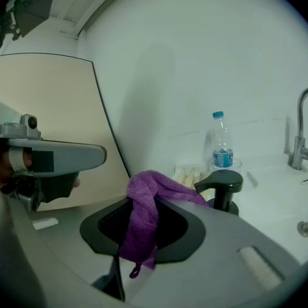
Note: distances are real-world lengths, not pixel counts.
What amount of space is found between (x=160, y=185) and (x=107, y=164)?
438 millimetres

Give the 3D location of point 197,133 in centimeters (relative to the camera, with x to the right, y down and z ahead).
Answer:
(16.8, -7.7, 32.9)

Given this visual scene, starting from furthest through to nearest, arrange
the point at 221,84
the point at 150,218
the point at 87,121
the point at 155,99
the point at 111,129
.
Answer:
1. the point at 111,129
2. the point at 87,121
3. the point at 155,99
4. the point at 221,84
5. the point at 150,218

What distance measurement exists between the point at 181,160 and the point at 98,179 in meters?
0.408

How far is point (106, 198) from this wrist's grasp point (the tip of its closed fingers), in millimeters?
416

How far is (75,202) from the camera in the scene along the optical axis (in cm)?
29.0

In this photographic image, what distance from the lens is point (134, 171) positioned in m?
0.531

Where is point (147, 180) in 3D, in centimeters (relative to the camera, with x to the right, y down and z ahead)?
(-0.8, 3.1, 10.5)

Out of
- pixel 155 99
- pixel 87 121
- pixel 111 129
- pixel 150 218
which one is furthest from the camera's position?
pixel 111 129

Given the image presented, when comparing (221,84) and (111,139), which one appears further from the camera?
(111,139)

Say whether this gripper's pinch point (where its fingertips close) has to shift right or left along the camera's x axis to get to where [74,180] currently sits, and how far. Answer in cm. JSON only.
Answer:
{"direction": "left", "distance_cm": 9.3}

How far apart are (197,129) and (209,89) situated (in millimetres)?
159

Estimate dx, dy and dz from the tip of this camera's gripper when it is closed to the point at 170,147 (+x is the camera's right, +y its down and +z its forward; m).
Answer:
(0.087, -0.081, 0.287)

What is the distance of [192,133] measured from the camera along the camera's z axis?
0.338m

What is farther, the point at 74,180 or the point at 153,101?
the point at 153,101

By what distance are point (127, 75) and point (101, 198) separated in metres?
0.667

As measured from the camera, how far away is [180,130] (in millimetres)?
356

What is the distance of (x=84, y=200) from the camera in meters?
0.326

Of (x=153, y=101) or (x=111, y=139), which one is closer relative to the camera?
(x=153, y=101)

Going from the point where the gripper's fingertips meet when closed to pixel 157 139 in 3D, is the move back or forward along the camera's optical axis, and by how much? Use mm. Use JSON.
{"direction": "forward", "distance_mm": 306}

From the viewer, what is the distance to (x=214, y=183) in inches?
2.92

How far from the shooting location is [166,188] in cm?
10.7

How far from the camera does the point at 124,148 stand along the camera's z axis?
53.0 cm

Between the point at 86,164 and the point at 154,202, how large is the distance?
82mm

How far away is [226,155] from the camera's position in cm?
22.3

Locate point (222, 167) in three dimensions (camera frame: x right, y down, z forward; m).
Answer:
(0.199, 0.040, 0.232)
